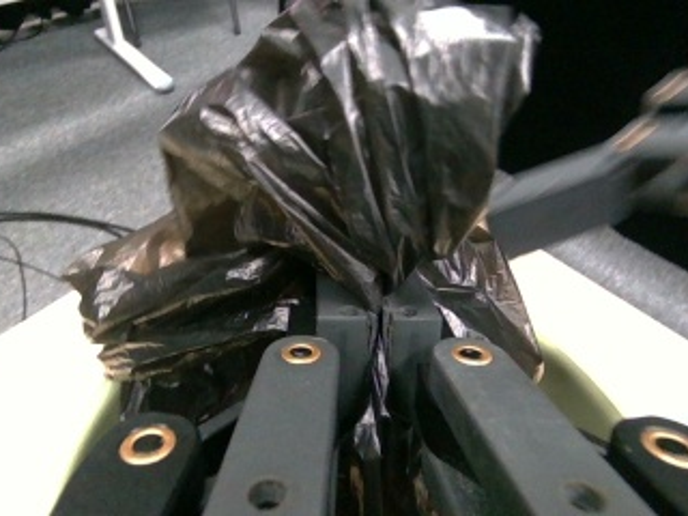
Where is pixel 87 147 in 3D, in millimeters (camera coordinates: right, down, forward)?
(-821, -354, 1445)

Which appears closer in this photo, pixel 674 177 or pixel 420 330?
pixel 420 330

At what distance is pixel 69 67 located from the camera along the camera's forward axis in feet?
5.538

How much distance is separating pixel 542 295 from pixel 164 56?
1795mm

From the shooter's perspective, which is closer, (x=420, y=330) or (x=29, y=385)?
(x=420, y=330)

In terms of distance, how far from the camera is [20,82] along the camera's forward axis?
1.602m

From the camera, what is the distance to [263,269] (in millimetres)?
121

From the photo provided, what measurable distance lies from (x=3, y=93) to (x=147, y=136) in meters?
0.564

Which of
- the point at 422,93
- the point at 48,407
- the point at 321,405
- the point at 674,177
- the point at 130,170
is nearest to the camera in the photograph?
the point at 321,405

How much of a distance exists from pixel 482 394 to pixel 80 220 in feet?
4.671

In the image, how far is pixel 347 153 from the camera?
8.8 cm

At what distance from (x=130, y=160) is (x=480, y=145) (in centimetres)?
154.6

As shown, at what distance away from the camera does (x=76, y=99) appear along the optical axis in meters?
1.578

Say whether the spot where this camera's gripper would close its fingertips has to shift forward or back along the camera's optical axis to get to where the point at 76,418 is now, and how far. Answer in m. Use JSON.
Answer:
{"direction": "forward", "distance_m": 0.245}

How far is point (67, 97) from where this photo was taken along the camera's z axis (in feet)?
5.179

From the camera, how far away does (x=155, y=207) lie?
4.369 feet

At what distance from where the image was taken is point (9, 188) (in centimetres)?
130.2

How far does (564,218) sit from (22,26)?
2.338 metres

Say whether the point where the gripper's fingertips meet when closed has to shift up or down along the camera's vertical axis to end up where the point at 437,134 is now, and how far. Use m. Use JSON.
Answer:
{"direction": "up", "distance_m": 0.030}

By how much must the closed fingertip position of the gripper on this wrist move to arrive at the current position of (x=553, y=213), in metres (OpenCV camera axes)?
(0.053, -0.020, 0.016)

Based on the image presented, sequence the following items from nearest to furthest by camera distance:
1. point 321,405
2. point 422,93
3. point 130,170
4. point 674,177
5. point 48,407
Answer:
point 321,405 → point 422,93 → point 674,177 → point 48,407 → point 130,170

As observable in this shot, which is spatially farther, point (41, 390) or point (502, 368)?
point (41, 390)

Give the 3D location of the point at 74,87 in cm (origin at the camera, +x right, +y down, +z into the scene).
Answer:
(-97.0, -61.5, 162.1)

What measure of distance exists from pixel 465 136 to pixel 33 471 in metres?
0.396

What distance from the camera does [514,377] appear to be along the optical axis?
0.226ft

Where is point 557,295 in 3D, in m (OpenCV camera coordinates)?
(0.223, 0.039, 0.498)

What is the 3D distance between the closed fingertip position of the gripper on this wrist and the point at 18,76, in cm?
203.2
